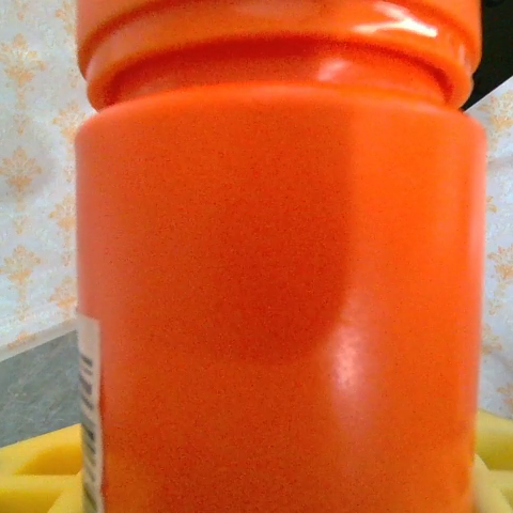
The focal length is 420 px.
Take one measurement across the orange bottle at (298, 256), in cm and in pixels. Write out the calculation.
True size ≈ 5.0 cm
Edge pixels: (79, 256), (481, 256)
Size in pixels = 481 - 79 = 402 px
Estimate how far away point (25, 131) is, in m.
0.504
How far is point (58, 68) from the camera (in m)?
0.519
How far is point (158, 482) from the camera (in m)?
0.048
